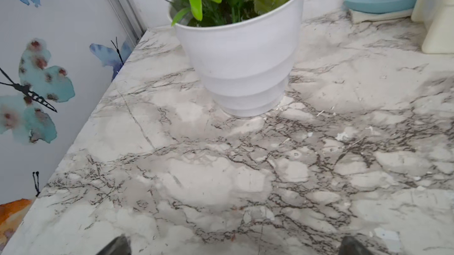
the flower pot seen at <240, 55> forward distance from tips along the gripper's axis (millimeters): 120
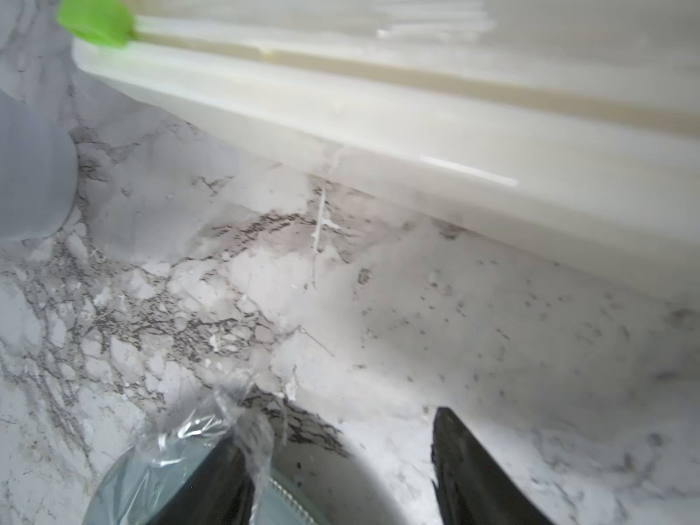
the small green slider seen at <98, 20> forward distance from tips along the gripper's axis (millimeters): 34
